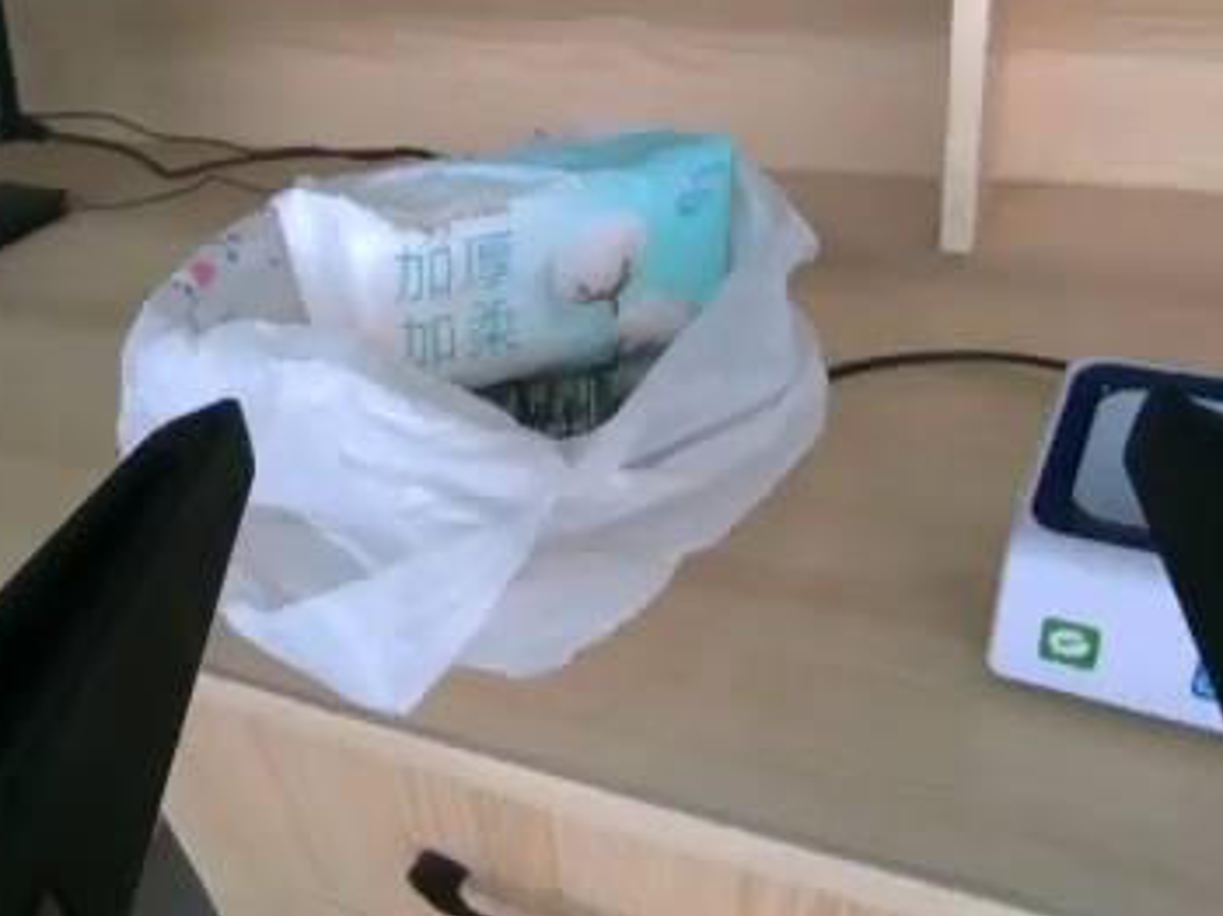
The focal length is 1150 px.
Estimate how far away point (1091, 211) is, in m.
0.653
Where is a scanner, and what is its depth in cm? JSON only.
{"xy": [1091, 596], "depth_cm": 35.7}
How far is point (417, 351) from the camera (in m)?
0.468
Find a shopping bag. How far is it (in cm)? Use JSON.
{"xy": [431, 568], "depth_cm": 34.9}
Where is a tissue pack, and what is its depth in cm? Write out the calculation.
Position in the image: (546, 239)
Edges: (504, 160), (537, 374)
Span in the image = √((537 − 504)² + (374 − 160)²) = 217 px
Actual span ≈ 9.4 cm
Distance = focal length × actual span ÷ span in the image = 1150 × 9.4 ÷ 217 = 49.8 cm
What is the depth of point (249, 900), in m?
0.571
